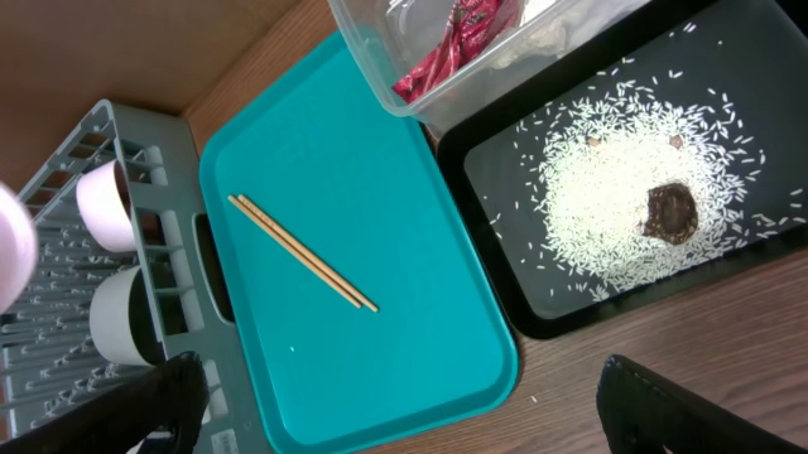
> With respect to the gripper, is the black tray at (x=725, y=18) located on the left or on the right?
Right.
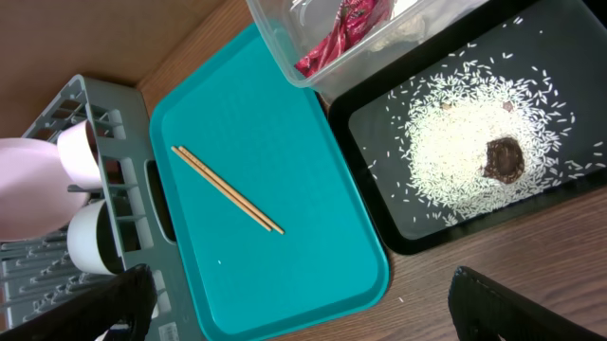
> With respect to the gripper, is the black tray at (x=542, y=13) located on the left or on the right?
Right.
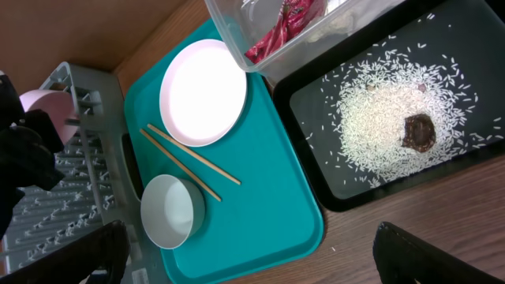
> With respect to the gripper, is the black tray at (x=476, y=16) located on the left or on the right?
Right.
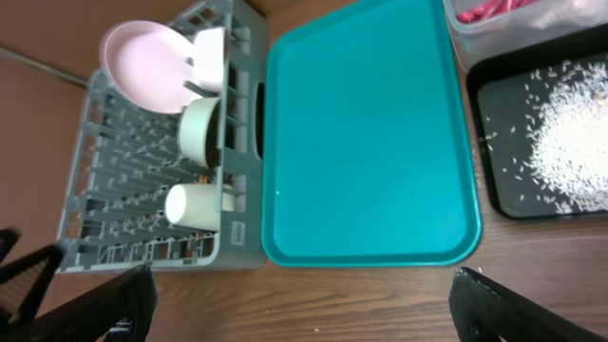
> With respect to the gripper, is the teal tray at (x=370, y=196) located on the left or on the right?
Right.
